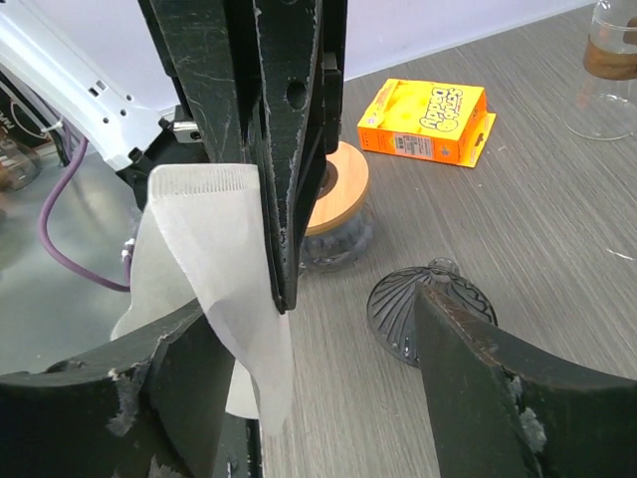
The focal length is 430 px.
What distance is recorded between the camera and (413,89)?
0.569m

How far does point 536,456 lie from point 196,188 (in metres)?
0.099

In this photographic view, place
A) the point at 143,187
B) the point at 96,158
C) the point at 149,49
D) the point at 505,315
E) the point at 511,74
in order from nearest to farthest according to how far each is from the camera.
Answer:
the point at 505,315 < the point at 143,187 < the point at 511,74 < the point at 149,49 < the point at 96,158

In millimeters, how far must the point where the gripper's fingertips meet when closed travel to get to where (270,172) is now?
46

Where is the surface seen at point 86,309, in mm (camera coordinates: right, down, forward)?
(-286, 86, 538)

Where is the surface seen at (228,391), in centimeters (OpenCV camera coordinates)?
(-2.9, 5.0, 14.1)

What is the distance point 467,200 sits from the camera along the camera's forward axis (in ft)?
1.598

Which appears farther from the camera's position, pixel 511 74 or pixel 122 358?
pixel 511 74

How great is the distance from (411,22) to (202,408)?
0.734 meters

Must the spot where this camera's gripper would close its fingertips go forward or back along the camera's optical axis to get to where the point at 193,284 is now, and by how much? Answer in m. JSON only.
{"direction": "back", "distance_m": 0.035}

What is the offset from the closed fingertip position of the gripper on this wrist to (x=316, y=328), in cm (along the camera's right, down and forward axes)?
(-0.5, 7.4, 29.2)

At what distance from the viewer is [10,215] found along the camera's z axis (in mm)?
704

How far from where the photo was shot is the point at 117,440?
6.6 centimetres

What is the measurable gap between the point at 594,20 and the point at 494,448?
0.503 meters

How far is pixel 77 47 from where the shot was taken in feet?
1.323

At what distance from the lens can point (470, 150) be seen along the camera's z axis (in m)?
0.527

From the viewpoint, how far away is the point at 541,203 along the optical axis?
1.509 ft

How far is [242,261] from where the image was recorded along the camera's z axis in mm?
133

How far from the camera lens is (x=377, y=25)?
2.267ft

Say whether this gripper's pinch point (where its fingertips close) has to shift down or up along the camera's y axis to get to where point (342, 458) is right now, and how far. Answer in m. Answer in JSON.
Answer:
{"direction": "down", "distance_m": 0.168}

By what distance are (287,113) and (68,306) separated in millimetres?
519

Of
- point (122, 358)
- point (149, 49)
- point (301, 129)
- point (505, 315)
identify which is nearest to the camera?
point (122, 358)

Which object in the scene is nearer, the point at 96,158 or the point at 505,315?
the point at 505,315

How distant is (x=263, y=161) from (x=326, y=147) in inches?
2.28

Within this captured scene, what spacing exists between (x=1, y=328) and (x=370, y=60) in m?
0.664

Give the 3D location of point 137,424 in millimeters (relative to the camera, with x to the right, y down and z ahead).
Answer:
(-30, 31, 72)

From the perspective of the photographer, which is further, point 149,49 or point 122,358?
point 149,49
